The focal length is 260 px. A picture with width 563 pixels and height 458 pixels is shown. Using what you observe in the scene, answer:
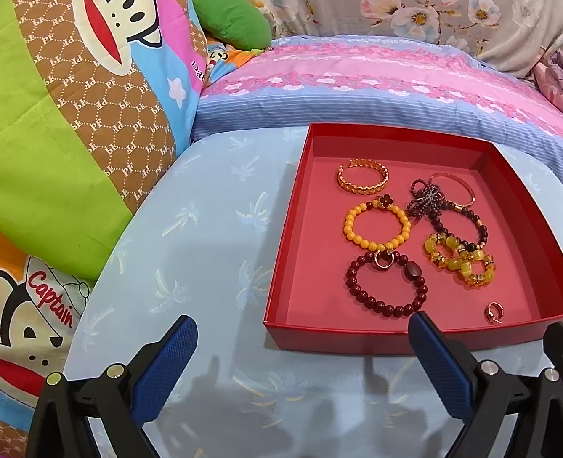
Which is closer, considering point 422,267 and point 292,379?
point 292,379

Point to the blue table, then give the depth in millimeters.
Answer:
(199,235), 255 millimeters

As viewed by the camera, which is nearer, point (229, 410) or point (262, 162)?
point (229, 410)

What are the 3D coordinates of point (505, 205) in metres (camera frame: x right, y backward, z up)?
(0.247, -0.208, 0.030)

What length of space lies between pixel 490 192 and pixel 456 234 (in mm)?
102

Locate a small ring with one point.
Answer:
(495, 314)

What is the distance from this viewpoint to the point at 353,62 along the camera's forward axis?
0.563 meters

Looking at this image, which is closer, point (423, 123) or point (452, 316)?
point (452, 316)

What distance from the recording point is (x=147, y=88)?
30.7 cm

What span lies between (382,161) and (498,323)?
0.228 metres

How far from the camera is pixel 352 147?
0.297m

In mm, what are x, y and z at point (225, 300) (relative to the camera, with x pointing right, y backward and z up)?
(-46, -201, -57)

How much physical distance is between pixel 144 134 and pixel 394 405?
40.7 centimetres

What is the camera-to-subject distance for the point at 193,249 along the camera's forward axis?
243 millimetres

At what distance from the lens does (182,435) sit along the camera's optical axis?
12.8 centimetres

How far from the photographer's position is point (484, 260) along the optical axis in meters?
0.180

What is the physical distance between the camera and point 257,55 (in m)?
0.718

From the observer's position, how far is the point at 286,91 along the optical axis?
0.422m

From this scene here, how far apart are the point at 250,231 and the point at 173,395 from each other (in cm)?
16.3
